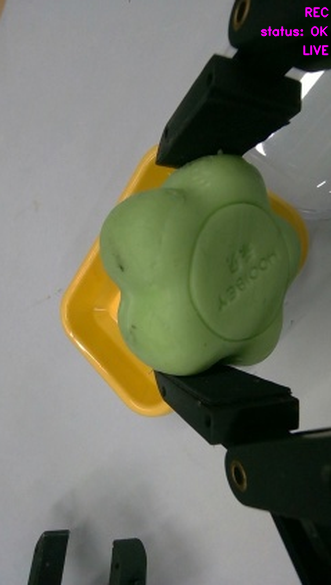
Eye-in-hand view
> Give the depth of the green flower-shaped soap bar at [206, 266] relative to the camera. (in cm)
7.2
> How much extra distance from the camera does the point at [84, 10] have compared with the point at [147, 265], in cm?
13.5
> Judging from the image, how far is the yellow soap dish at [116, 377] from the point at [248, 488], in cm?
11.8
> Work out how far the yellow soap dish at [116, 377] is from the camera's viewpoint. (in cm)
17.1
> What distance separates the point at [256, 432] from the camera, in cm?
6.8
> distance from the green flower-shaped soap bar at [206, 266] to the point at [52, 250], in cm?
19.1
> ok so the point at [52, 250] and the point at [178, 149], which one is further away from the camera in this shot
point at [52, 250]
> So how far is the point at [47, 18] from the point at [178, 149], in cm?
22.6
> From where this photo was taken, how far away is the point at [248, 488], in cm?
6.2
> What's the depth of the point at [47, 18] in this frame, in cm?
21.9
